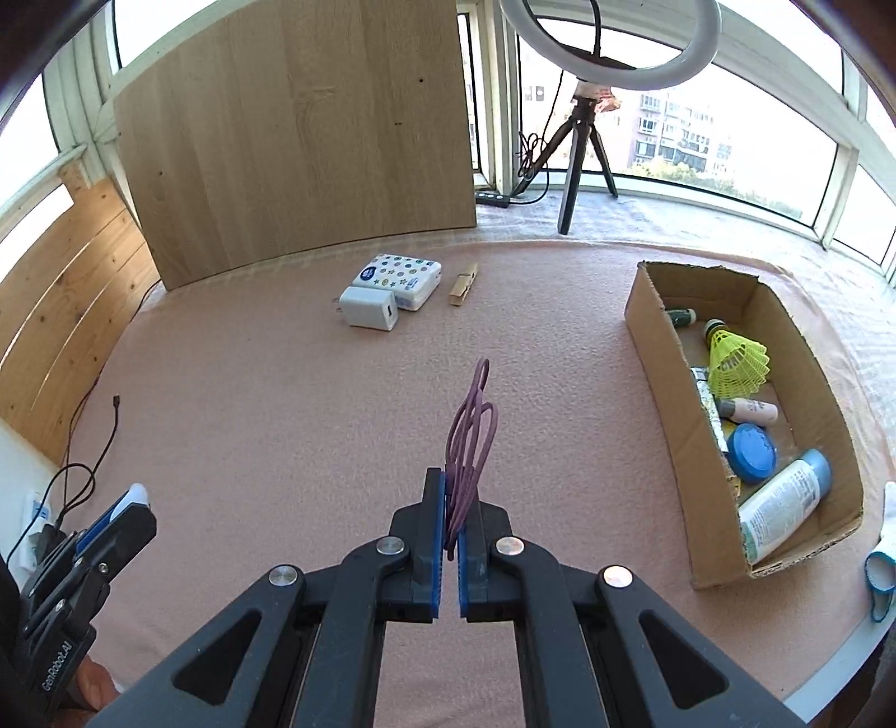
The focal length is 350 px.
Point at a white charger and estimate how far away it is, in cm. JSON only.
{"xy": [369, 308], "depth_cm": 29.5}
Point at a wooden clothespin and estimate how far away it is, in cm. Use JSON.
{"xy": [463, 284], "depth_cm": 32.9}
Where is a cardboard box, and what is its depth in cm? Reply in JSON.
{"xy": [655, 363], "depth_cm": 23.7}
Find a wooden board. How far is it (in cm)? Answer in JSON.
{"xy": [295, 140], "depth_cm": 32.2}
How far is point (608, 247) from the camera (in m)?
0.370
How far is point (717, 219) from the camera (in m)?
0.439
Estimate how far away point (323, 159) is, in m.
0.345
